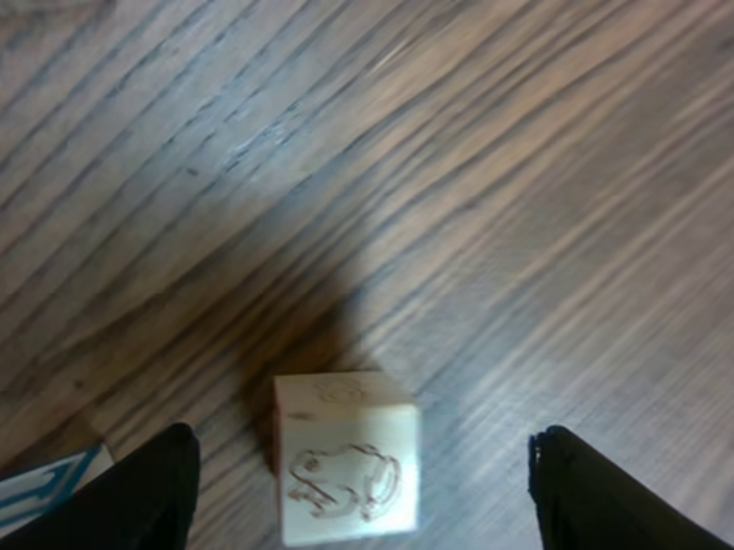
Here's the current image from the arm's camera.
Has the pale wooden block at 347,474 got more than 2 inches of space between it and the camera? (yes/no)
Yes.
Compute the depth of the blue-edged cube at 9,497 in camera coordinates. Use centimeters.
About 10.9 centimeters.
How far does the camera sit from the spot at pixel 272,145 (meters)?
About 0.127 meters.
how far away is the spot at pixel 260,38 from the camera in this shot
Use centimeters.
About 12.4 centimeters.
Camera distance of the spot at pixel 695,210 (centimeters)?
About 15.7 centimeters.
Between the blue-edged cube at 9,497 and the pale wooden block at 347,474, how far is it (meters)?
About 0.076 meters.
